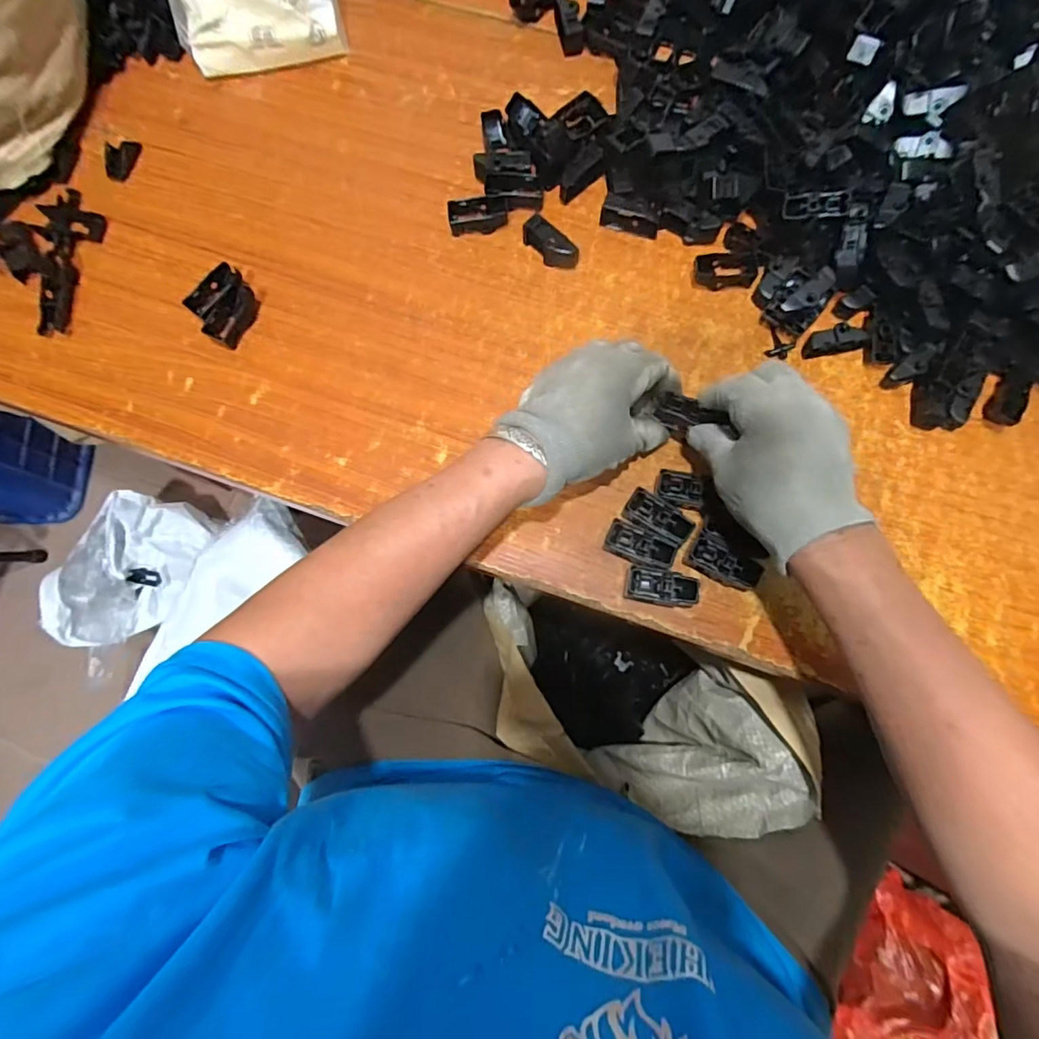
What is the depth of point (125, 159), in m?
0.477
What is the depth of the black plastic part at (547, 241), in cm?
44.6
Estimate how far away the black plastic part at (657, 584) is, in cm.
38.3
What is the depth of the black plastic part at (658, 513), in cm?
39.1
